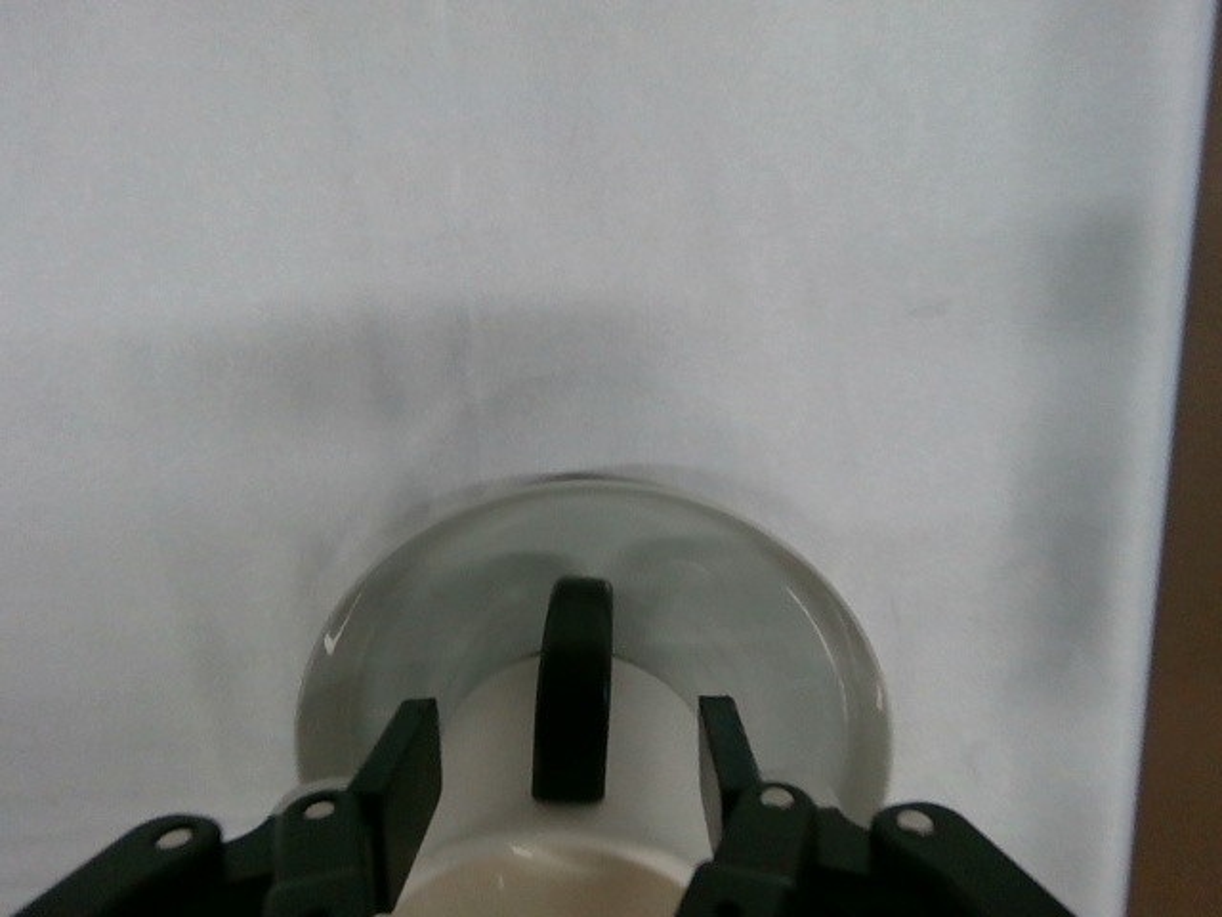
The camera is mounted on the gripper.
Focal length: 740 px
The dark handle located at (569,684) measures 1.6 cm across.
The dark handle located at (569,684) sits 16.2 cm from the camera.
